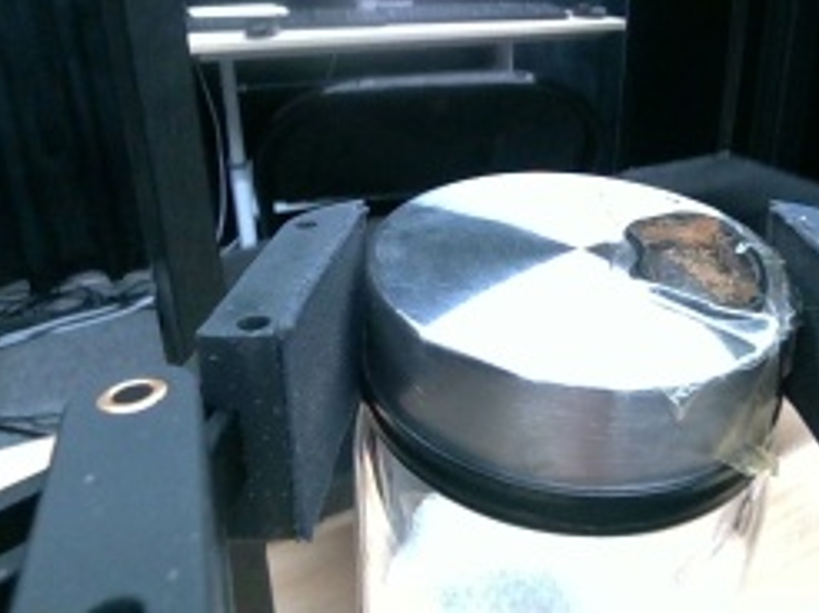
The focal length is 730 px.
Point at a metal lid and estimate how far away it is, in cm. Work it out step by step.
Location: (584, 301)
Endpoints: (371, 339), (784, 339)
Size in pixels = 784 - 371 = 413 px
Actual size ≈ 4.6 cm
Depth = focal length × actual size / size in pixels = 730 × 4.6 / 413 = 8.1 cm
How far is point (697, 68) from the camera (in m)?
1.713
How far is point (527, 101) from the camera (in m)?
0.909
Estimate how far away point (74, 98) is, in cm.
203.4
